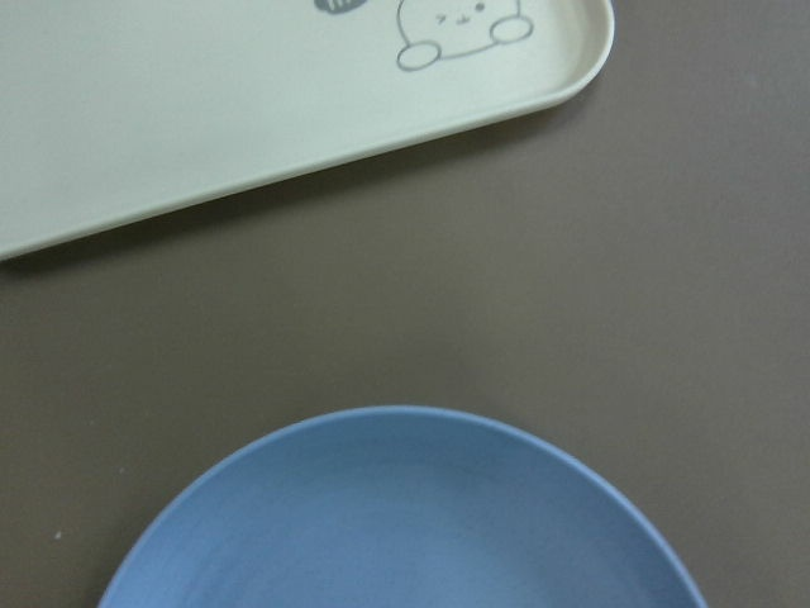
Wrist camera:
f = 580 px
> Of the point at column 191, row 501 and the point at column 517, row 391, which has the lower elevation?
the point at column 517, row 391
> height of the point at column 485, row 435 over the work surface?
about 2.0 centimetres
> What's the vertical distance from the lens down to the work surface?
about 23.8 centimetres
